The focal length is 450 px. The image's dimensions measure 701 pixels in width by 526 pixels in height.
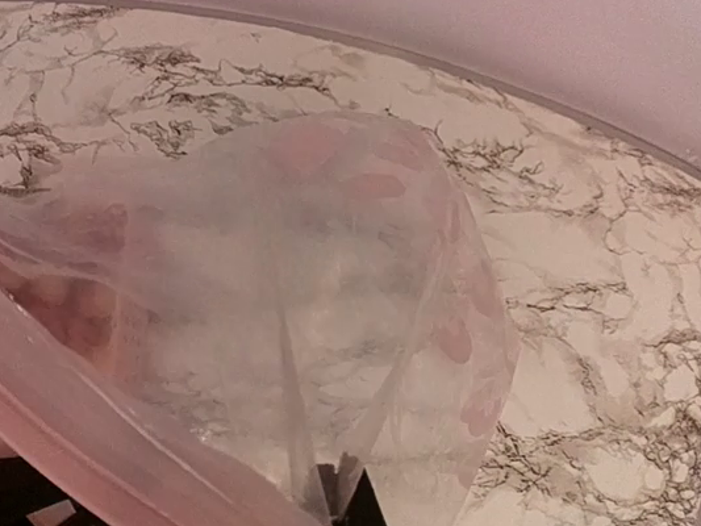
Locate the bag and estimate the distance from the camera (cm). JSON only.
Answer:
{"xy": [308, 268], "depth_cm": 38.3}

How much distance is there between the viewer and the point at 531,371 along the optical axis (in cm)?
38.0

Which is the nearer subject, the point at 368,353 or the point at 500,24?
the point at 368,353

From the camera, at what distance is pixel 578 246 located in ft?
1.366

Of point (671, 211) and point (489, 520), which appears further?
point (671, 211)

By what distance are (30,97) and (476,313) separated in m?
0.528

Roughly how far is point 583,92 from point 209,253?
43.6 cm

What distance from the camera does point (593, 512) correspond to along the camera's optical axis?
0.350 m

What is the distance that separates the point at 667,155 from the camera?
0.467 metres

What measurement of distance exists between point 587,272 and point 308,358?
0.281 metres

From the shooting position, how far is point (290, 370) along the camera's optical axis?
0.359m

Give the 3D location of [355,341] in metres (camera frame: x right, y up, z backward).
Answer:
(0.005, -0.064, -0.371)

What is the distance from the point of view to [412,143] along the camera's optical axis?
42.4cm

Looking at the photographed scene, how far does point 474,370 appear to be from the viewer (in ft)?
1.266

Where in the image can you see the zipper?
(71, 433)

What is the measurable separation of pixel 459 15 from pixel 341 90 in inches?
5.77

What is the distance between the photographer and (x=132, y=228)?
36.5cm

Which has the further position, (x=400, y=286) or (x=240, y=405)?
(x=400, y=286)

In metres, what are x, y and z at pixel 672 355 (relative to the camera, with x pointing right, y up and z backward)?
(0.348, -0.101, -0.398)
